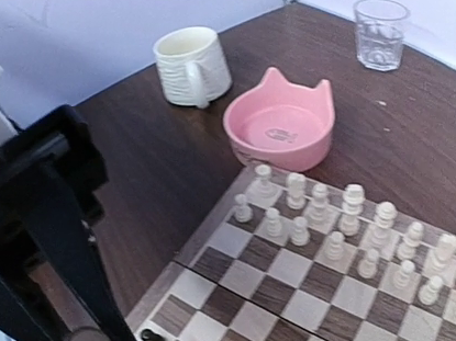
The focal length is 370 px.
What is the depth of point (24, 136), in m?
0.134
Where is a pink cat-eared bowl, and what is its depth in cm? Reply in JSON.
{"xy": [279, 124], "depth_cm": 44.0}
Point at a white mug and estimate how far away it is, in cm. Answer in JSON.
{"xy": [189, 64], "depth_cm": 45.6}
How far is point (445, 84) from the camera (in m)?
0.425
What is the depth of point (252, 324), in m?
0.284
